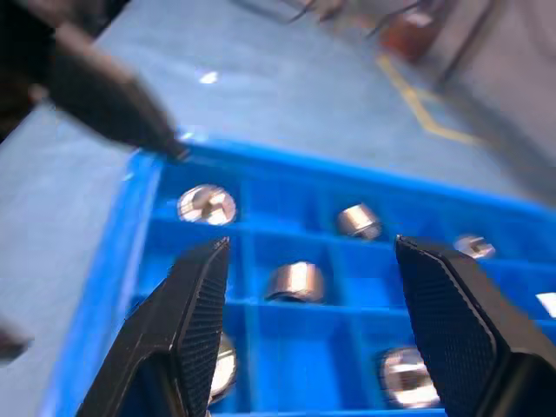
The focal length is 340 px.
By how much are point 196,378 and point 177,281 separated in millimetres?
20

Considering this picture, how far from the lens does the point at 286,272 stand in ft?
0.673

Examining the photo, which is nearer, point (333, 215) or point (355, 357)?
point (355, 357)

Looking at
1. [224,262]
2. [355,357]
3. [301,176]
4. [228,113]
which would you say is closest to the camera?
[224,262]

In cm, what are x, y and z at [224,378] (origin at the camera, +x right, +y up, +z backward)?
(-2.2, -7.8, -15.7)

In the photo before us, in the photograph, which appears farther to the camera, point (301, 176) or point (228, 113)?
point (228, 113)

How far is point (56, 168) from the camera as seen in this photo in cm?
25.0

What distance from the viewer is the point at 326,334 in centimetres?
20.1

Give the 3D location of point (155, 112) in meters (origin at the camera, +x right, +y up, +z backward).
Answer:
(-0.042, 0.035, -0.124)

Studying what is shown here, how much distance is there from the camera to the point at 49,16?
0.359 feet

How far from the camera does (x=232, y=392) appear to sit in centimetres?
16.2

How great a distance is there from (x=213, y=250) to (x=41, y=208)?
7.45 inches

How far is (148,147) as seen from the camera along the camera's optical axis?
0.416ft

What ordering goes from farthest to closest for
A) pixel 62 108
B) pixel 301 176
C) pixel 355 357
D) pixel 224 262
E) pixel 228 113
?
pixel 228 113, pixel 301 176, pixel 355 357, pixel 62 108, pixel 224 262

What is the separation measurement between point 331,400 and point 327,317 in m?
0.043

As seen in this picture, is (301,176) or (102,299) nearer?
(102,299)

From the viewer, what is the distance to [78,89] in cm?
11.7

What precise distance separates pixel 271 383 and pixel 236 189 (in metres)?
0.123

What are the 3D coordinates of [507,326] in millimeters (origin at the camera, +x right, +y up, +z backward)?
(43, -21, -62)

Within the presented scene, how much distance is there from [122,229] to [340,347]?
0.445 feet

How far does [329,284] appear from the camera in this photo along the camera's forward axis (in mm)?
216

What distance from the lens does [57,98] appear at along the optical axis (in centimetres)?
11.9

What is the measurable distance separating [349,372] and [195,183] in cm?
14.9
